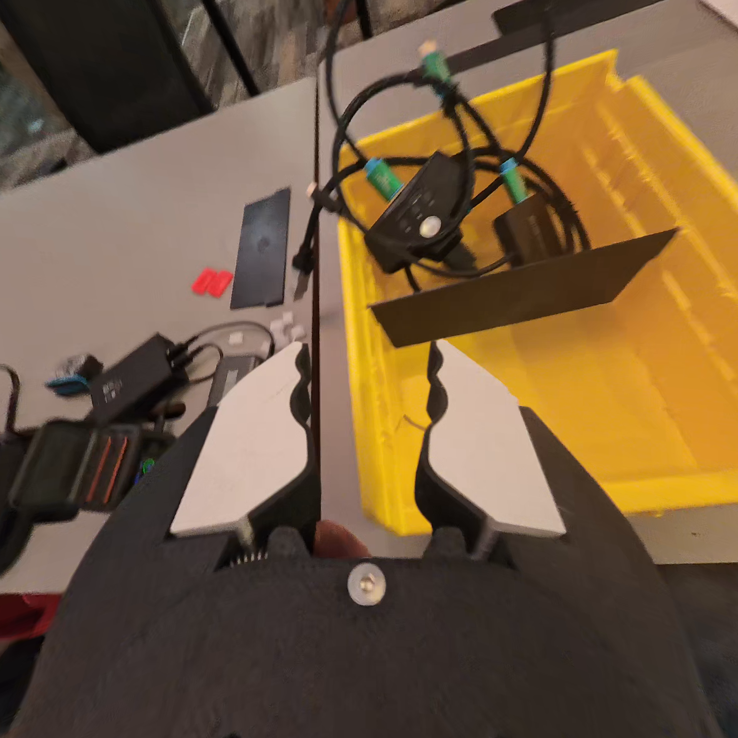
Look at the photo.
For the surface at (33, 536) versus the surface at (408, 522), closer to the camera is the surface at (408, 522).
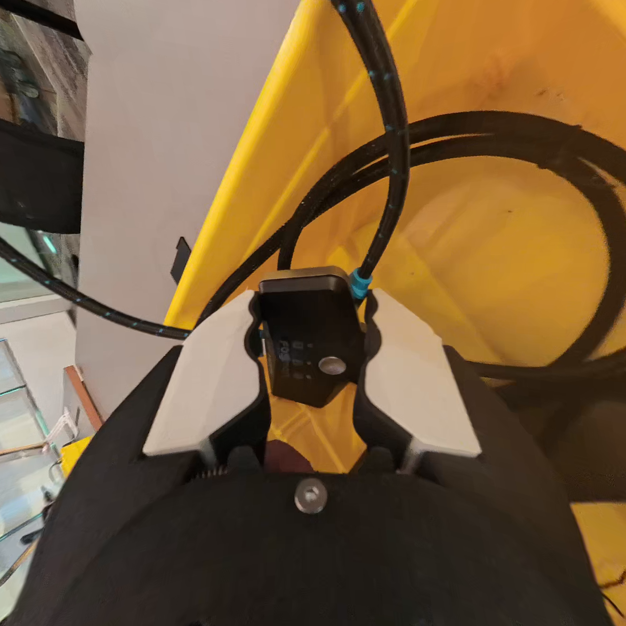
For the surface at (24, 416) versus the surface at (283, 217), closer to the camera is the surface at (283, 217).
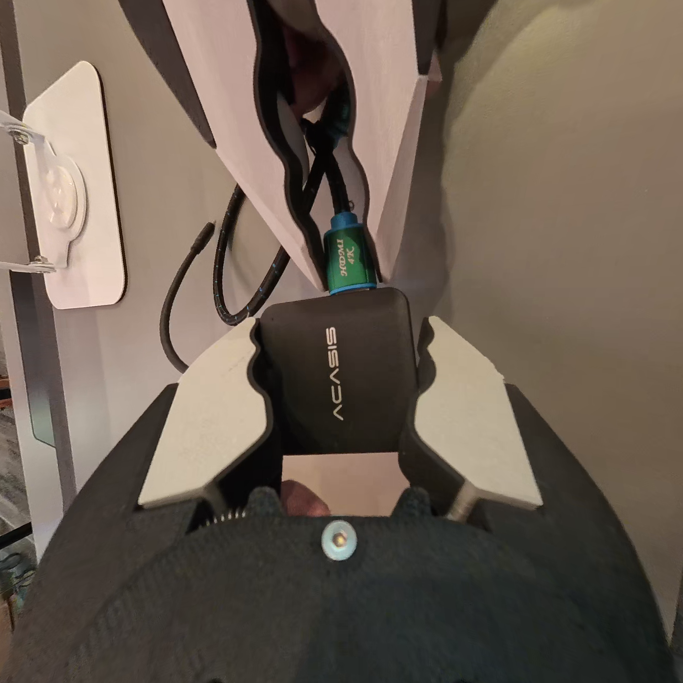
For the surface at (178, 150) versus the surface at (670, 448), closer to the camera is the surface at (670, 448).
